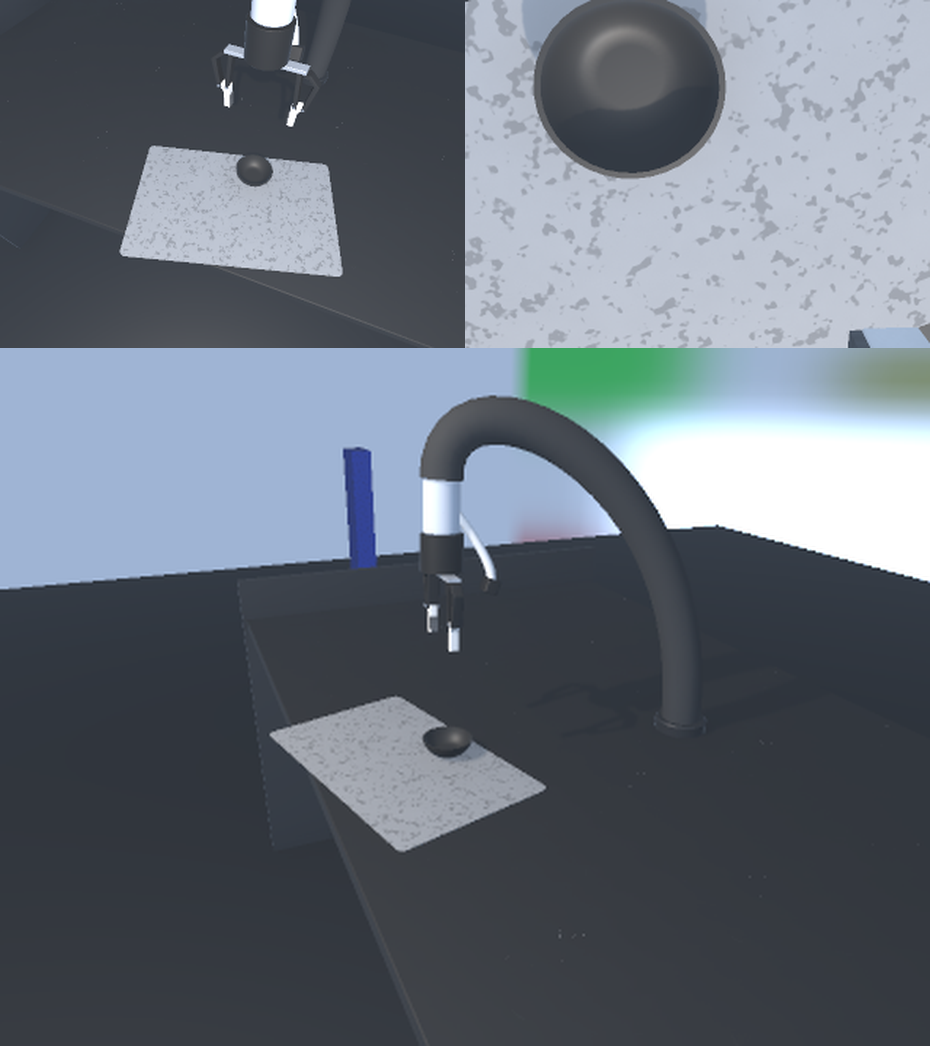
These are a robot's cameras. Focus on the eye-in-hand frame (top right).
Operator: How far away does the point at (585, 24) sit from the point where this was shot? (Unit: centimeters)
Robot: 24.9
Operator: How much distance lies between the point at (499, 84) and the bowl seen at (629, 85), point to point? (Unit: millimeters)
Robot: 63
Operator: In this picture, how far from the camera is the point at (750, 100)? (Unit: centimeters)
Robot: 28.8
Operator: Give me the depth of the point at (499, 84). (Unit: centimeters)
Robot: 27.0
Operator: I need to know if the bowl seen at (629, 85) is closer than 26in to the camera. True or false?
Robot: True.
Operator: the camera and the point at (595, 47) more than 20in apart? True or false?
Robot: False.
